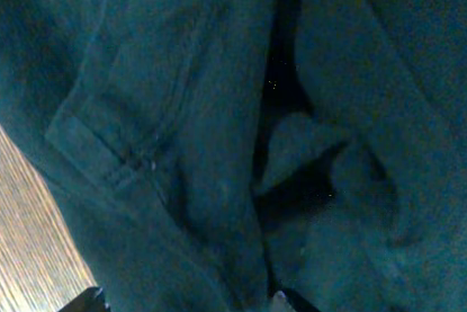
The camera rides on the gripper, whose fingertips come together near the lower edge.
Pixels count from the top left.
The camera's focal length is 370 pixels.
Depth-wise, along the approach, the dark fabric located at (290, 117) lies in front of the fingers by 3 centimetres.
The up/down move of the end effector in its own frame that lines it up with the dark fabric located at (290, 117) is 4 centimetres up.
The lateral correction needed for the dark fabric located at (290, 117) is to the right.
